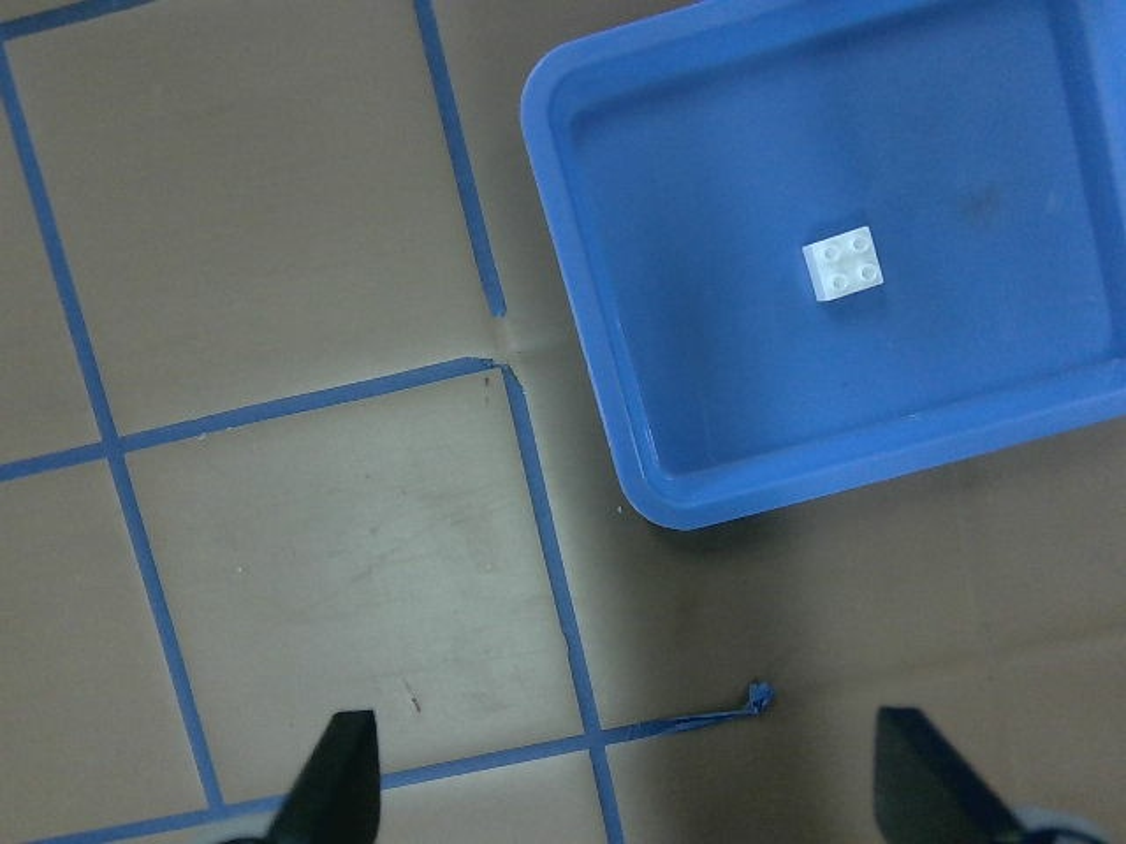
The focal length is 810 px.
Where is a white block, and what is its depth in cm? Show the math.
Location: (841, 262)
Edge pixels: (809, 275), (875, 254)
Size in the image = sqrt((875 - 809)^2 + (275 - 254)^2) = 69 px
True size ≈ 3.6 cm
Distance = focal length * true size / size in the image = 810 * 3.6 / 69 = 42.3 cm
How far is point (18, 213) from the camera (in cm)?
46.6
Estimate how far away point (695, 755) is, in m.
0.498
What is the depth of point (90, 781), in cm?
50.8
